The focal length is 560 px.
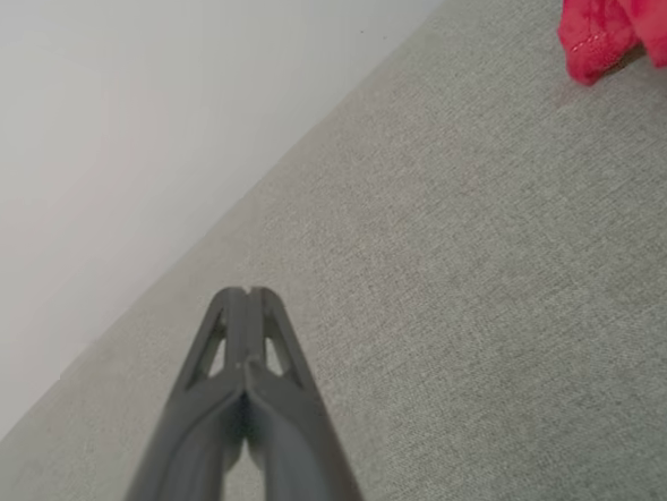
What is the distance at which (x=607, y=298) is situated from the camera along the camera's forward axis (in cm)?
19.1

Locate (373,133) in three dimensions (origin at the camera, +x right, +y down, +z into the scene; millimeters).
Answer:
(23, -70, 339)

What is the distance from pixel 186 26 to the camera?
1.643 ft

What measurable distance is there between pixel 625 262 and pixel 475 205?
0.068m

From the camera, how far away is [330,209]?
32.5 centimetres

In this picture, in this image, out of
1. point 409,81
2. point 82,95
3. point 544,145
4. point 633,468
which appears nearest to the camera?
point 633,468

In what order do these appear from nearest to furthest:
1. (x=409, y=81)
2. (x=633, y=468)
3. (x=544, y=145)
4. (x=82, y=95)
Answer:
(x=633, y=468)
(x=544, y=145)
(x=409, y=81)
(x=82, y=95)

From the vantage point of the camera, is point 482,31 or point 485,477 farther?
point 482,31

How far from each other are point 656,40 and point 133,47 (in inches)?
17.33

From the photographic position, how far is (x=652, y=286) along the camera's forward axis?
7.19 inches

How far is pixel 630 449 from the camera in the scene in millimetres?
166

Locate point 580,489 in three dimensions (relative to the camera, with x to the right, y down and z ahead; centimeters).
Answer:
(6.6, 6.5, 16.9)

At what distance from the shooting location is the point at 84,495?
0.355 m

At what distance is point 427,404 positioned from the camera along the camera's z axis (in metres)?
0.215

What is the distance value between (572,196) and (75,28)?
45.2 cm

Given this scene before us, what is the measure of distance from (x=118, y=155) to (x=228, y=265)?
0.236 metres

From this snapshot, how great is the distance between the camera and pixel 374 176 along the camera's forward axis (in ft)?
1.024

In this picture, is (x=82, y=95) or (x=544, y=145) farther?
(x=82, y=95)

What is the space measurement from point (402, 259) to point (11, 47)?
1.412 ft

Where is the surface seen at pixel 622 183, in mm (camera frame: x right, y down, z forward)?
(97, -23, 206)

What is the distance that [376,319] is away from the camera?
0.252 meters

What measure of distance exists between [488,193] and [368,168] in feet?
0.293
